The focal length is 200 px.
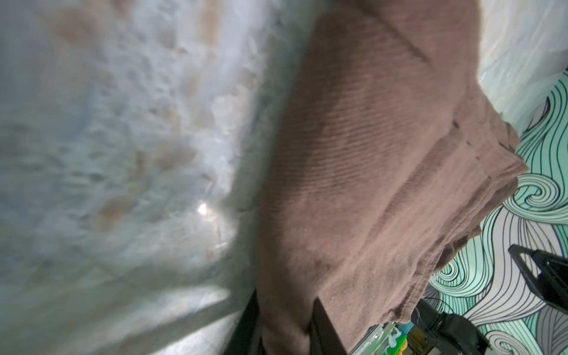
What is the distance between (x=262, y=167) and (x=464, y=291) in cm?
96.6

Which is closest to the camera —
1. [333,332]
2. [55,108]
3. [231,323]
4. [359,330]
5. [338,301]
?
[55,108]

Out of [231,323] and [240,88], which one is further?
[231,323]

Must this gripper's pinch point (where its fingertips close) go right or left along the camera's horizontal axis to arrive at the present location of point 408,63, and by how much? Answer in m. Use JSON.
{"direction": "right", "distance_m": 0.034}

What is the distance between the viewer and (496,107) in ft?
0.67

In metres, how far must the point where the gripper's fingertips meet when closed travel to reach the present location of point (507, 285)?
0.89

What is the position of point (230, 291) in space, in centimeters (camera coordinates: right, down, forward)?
(-2.0, 4.2, 8.2)

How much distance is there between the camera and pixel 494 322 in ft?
2.09

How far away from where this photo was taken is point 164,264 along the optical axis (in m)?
0.06

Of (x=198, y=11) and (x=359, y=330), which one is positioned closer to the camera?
(x=198, y=11)

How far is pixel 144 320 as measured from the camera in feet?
0.21

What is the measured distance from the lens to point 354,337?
159 mm

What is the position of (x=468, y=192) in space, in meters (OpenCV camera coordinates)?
(0.191, 0.010, 0.201)

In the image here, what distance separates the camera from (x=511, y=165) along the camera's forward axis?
21.6 centimetres

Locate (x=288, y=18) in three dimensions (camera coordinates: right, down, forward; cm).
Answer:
(0.2, -3.6, 4.7)

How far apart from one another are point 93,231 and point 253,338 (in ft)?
0.18

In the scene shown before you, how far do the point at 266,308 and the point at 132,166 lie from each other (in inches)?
2.50

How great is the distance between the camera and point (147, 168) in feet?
0.15

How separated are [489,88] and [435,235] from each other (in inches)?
5.31

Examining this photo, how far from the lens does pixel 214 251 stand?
0.07 metres

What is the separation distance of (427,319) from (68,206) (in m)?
0.66

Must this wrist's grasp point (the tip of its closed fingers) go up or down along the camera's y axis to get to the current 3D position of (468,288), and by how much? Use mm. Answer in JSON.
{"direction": "down", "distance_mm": 288}

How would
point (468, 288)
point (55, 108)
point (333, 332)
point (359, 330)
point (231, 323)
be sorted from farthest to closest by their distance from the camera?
1. point (468, 288)
2. point (359, 330)
3. point (231, 323)
4. point (333, 332)
5. point (55, 108)

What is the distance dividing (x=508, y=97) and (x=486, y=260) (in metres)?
0.67

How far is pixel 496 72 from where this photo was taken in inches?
6.14

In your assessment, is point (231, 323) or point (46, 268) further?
point (231, 323)

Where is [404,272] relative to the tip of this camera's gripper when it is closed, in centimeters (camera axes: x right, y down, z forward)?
(11.4, 2.5, 8.6)
